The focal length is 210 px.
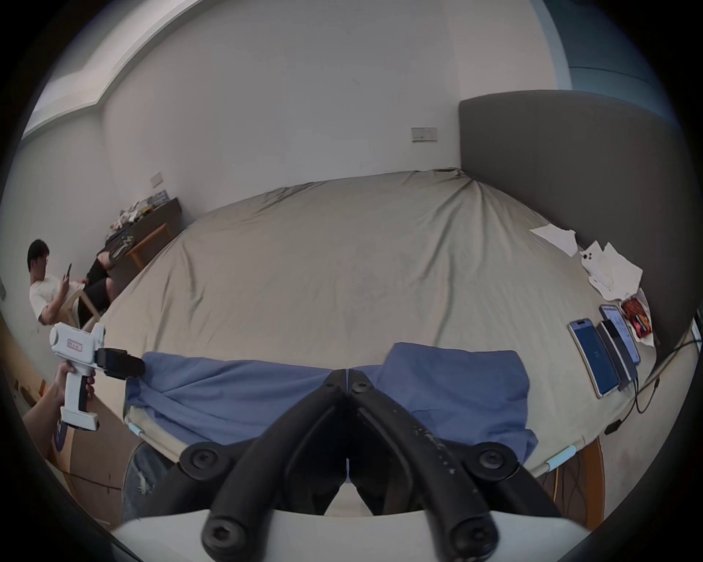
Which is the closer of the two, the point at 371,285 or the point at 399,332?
the point at 399,332

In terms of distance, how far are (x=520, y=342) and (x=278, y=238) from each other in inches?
27.63

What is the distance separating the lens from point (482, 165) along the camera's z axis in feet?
2.91

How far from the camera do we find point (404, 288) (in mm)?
387

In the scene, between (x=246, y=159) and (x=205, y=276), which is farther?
(x=246, y=159)

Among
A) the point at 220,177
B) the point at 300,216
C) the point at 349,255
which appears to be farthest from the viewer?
the point at 220,177

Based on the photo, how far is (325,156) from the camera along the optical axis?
3.958 ft

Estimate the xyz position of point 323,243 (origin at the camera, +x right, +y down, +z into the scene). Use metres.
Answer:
(-0.079, -0.109, 0.580)

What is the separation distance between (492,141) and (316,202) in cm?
94.3

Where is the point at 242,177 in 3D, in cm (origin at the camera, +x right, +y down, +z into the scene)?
(-79.9, -76.1, 126.6)

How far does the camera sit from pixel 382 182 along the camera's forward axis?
106.7 centimetres

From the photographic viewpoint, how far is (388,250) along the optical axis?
497 millimetres

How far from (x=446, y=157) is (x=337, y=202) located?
3.004ft

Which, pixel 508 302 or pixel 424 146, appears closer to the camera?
pixel 508 302

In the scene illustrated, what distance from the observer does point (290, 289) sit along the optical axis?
17.25 inches

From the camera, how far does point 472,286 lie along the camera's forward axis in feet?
1.18

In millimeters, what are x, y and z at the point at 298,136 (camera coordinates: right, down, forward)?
(-346, -946, 1113)

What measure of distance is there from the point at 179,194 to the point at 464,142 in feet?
7.27

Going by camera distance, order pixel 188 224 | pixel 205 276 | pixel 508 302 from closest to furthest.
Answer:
pixel 508 302 → pixel 205 276 → pixel 188 224

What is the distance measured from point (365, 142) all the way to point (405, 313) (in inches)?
49.05

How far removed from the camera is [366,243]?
0.54 m

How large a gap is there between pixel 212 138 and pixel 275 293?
1491mm

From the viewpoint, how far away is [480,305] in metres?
0.32
